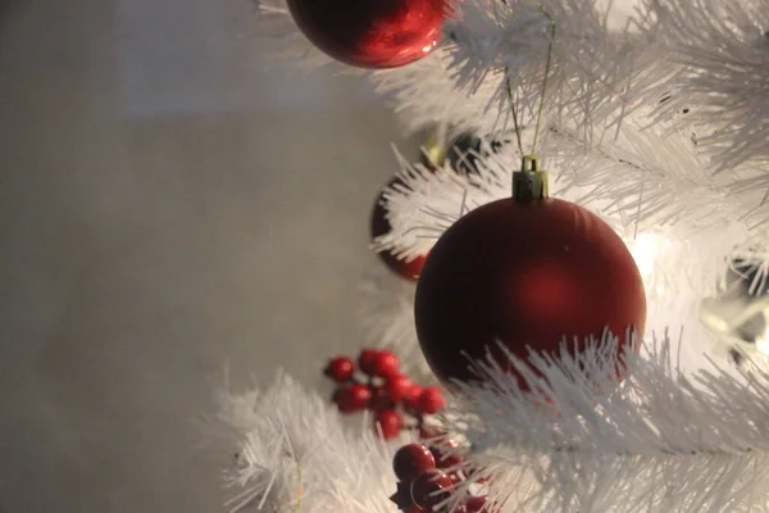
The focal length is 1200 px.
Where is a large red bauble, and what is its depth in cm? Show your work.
Position in the image: (524, 286)
Edge pixels: (414, 312), (632, 260)
Size in pixels = √((632 - 414)² + (312 - 260)²) = 224 px
Real size ≈ 6.3 cm
Depth = focal length · real size / size in pixels = 1200 · 6.3 / 224 = 33.8 cm
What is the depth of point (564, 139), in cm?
39.6
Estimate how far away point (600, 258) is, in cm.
33.6
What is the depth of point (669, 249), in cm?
43.5
